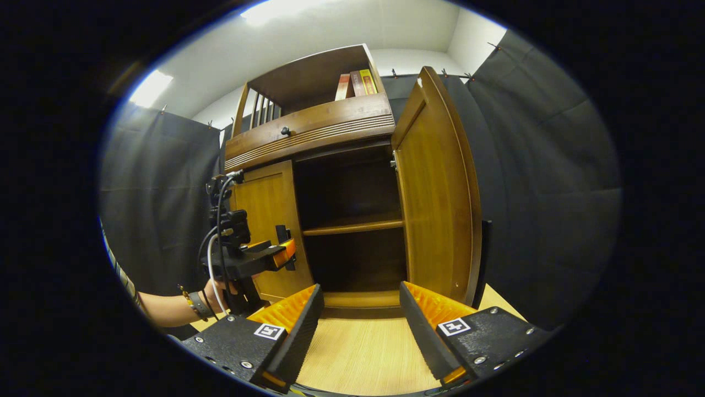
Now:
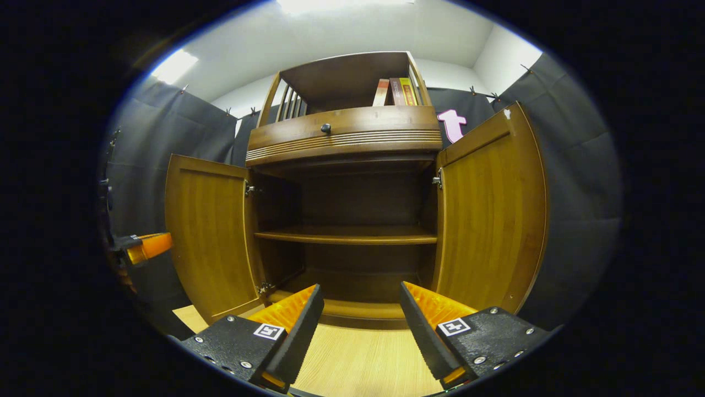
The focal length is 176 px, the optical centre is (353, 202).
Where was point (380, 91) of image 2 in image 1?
[341, 86]
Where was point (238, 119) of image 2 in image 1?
[221, 130]
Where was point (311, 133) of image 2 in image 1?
[277, 135]
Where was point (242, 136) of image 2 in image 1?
[224, 146]
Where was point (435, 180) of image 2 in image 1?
[392, 163]
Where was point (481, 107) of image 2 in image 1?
[454, 88]
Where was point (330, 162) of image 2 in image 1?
[295, 161]
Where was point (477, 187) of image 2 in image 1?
[417, 165]
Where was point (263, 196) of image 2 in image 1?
hidden
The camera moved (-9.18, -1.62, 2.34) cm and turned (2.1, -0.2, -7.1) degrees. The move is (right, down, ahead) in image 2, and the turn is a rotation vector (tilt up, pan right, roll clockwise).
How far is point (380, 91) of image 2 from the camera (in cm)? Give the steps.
Match in image 1: (341, 86)
Lens distortion: too large to triangulate
Depth: about 60.0 cm
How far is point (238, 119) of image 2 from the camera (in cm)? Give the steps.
Match in image 1: (221, 130)
Lens distortion: too large to triangulate
Depth: about 126.4 cm
